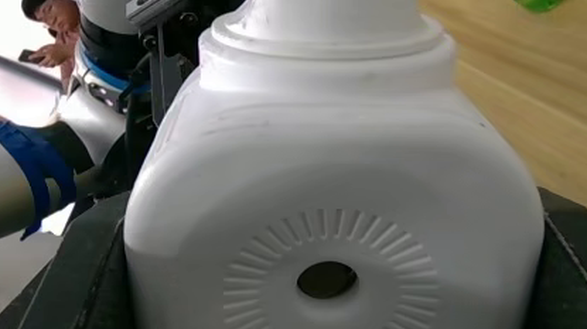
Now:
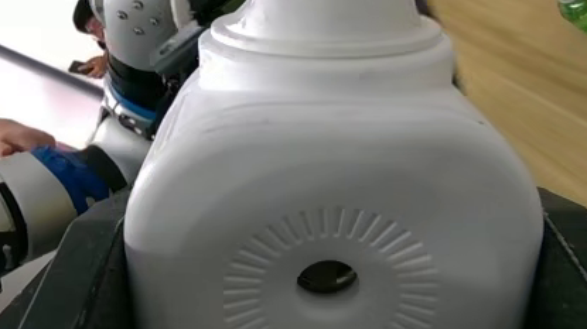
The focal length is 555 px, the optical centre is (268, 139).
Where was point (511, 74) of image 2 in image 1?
[458, 51]
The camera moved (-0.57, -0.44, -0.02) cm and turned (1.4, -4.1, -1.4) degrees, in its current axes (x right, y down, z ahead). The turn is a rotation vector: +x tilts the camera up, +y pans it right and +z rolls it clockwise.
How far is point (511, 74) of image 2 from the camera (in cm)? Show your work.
Match in image 1: (458, 51)
Lens distortion: small
Corrected for the turn = (458, 51) rotated by (-1.4, 4.1, 1.4) degrees = (505, 68)
Disparity in x = 505 - 511 = -6 px, too small to triangulate
Depth ≈ 48.6 cm
